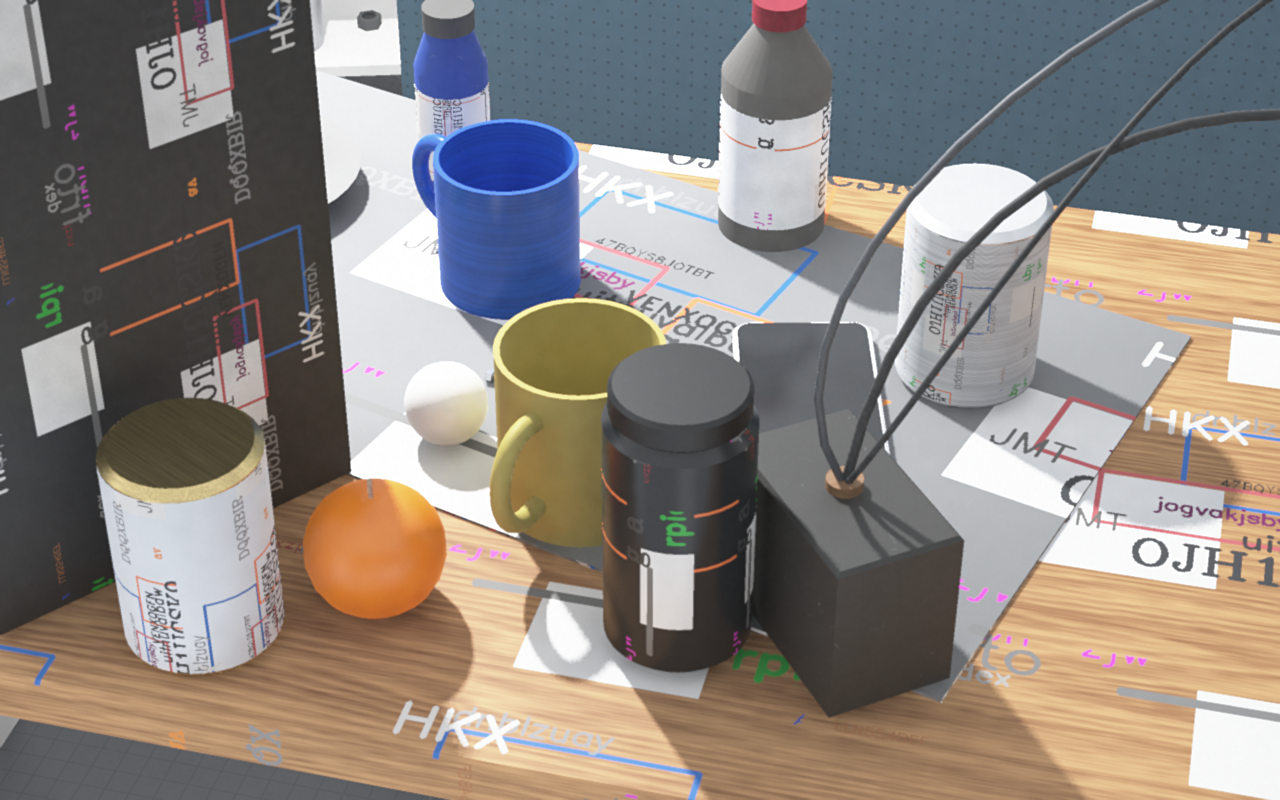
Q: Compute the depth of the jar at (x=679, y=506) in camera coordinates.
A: The camera sees the jar at (x=679, y=506) at a depth of 104.4 centimetres.
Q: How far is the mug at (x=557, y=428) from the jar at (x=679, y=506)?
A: The estimated distance from the jar at (x=679, y=506) to the mug at (x=557, y=428) is 11.5 centimetres.
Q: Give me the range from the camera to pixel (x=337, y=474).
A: Relative to the camera, pixel (x=337, y=474) sits at a depth of 122.2 centimetres.
